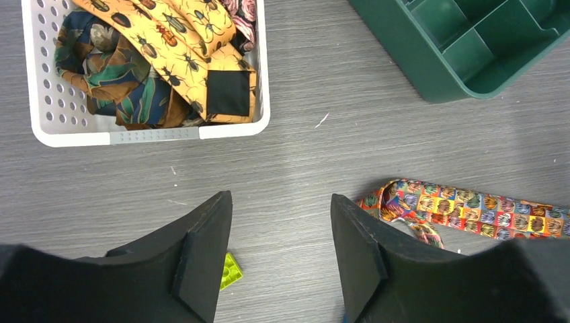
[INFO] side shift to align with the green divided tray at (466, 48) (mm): 232 right
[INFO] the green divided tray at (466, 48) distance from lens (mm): 362
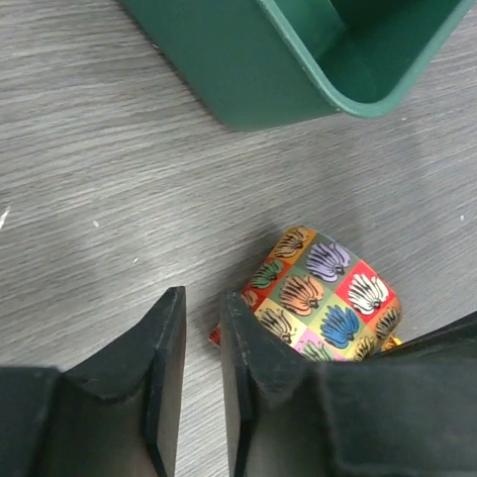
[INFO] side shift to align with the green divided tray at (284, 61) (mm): 30 right
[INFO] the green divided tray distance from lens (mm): 150
